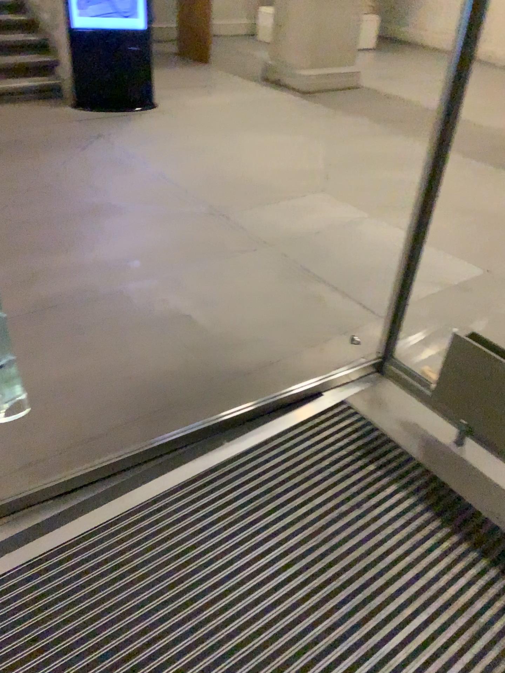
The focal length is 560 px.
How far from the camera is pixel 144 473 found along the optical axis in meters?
1.74

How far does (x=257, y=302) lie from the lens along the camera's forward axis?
2637 millimetres

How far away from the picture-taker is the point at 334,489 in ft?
5.72

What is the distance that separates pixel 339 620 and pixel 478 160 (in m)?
4.27

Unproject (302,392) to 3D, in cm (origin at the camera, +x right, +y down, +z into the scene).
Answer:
(19, 23, 209)

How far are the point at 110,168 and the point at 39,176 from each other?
0.49 metres

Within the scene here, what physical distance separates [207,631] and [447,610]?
2.03ft

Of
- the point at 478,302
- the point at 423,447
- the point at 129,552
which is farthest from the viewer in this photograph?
the point at 478,302

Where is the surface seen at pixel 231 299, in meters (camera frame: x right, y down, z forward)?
(-0.09, -0.14, 2.64)

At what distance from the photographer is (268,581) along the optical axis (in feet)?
4.85

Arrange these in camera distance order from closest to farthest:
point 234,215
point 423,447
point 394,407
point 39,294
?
point 423,447 → point 394,407 → point 39,294 → point 234,215

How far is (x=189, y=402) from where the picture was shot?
203 cm

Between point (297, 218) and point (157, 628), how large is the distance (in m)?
2.58

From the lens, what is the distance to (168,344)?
2.32 m

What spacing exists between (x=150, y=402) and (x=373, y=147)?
357 cm

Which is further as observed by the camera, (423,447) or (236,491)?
(423,447)

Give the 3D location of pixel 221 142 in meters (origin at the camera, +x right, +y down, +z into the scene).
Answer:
(-0.25, -1.56, 4.63)

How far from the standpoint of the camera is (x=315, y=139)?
15.9 ft

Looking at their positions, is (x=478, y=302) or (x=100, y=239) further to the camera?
(x=100, y=239)

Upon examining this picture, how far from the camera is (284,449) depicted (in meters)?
1.87

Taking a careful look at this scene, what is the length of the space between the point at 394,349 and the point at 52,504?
145cm

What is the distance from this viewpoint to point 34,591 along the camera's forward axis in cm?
141

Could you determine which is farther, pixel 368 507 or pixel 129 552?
pixel 368 507
